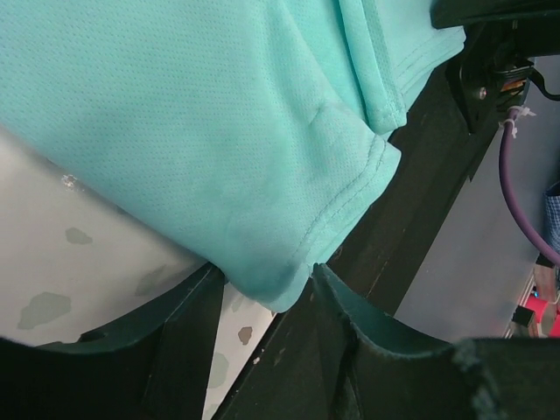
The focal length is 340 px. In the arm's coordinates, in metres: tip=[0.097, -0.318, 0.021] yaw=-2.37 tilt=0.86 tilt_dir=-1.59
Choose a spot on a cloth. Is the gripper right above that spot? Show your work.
Cloth: pixel (234, 122)
Where the gripper would land: (263, 267)
Gap right in the image: about -0.011 m
Gap up in the image: about 0.062 m
Image right, in the arm's axes = (cos(yaw), sin(yaw)) = (cos(-2.37), sin(-2.37)) = (-0.717, -0.697)
Image up, in the arm's axes = (-sin(yaw), cos(yaw)) = (0.697, -0.717)
Move = gap right * image right + gap up * image up = -0.011 * (-0.717, -0.697) + 0.062 * (0.697, -0.717) = (0.051, -0.037) m
Goal = tip + move = (0.097, -0.318) + (0.051, -0.037) = (0.148, -0.355) m
Length of the move = sqrt(0.051^2 + (-0.037)^2) = 0.063 m
Lined up (within 0.02 m)? 0.063 >= 0.02, so no
